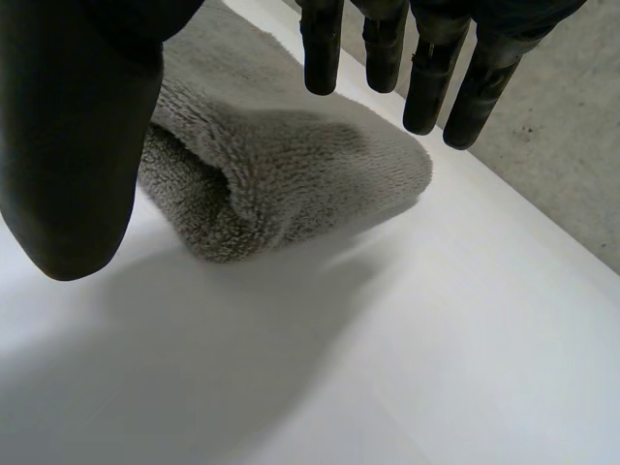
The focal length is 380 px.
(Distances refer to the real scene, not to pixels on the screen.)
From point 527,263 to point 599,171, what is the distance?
0.234 m

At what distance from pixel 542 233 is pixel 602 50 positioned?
0.823 ft

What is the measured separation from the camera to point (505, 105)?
0.571 m

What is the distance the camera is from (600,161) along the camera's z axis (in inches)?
20.59

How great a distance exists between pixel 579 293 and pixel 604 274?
4.89 inches

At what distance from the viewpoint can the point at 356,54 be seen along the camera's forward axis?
2.242 feet

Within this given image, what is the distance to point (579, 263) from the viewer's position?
0.494 meters

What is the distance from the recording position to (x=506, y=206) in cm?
50.3

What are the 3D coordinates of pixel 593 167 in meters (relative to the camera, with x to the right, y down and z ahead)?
(0.401, -0.087, 0.529)

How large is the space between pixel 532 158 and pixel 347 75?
0.306m

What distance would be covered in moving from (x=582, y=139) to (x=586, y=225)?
124 millimetres

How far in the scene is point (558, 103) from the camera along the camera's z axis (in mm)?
534

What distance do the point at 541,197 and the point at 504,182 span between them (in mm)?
58

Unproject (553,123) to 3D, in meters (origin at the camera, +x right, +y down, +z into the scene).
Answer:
(0.355, -0.152, 0.543)

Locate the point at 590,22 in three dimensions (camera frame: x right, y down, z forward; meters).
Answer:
(0.372, -0.270, 0.496)

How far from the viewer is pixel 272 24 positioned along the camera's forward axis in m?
0.581

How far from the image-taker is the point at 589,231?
54.8 centimetres

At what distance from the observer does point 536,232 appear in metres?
0.488
